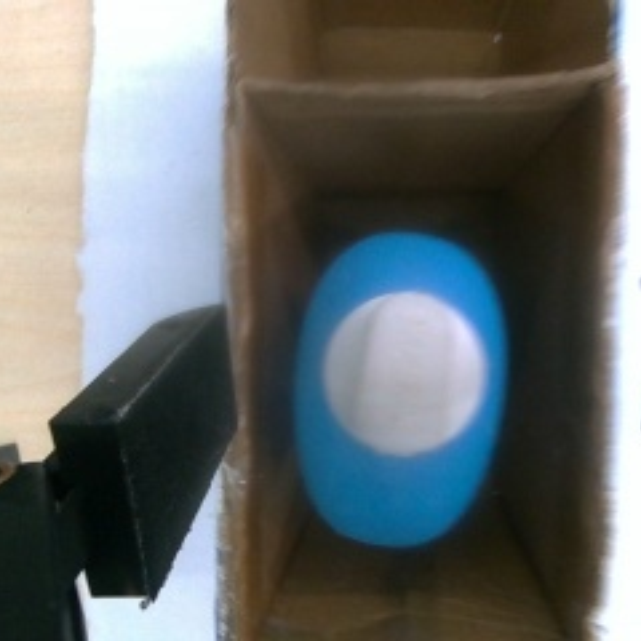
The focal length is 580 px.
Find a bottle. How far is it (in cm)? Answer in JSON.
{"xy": [401, 388], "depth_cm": 11.4}
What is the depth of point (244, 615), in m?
0.152
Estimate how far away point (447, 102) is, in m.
0.153
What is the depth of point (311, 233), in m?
0.253
